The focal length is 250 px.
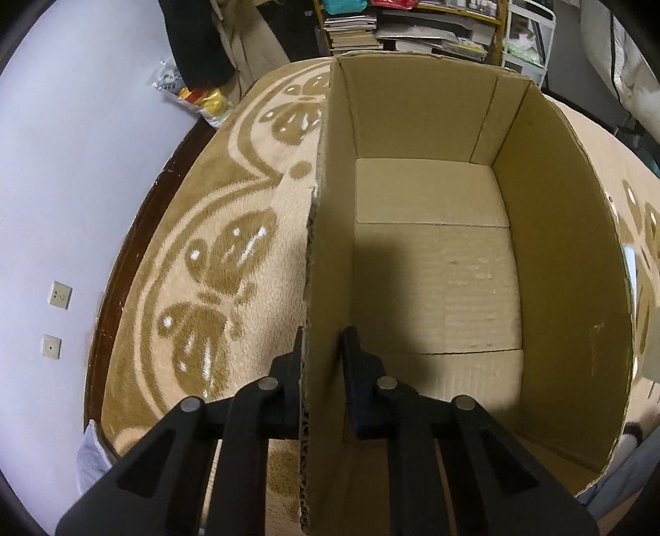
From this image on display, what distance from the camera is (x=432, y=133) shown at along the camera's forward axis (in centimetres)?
17.2

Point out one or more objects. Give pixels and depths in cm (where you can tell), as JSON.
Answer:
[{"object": "patterned carpet", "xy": [231, 206], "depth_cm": 25.3}, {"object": "cardboard box", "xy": [549, 248]}]

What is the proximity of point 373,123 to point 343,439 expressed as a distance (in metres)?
0.230

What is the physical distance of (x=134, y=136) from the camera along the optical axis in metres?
0.664

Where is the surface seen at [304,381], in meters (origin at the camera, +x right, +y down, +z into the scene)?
(-0.007, 0.034, 0.071)

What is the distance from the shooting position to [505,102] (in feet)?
0.387

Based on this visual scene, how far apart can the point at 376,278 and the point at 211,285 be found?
152 mm

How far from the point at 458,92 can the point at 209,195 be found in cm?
27.3

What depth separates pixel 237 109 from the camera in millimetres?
344

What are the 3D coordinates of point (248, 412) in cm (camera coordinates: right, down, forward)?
(-2.2, 4.1, 6.2)

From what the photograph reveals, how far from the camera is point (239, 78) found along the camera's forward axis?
0.736 m

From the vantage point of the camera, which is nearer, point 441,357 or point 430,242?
point 441,357

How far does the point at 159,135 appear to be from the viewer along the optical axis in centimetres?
77.5

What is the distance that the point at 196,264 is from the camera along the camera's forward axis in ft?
0.780

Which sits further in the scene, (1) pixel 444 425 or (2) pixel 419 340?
(2) pixel 419 340

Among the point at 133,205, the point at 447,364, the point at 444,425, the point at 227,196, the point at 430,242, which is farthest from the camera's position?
the point at 133,205

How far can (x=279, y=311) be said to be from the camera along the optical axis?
0.195m

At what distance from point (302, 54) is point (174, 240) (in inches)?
37.90
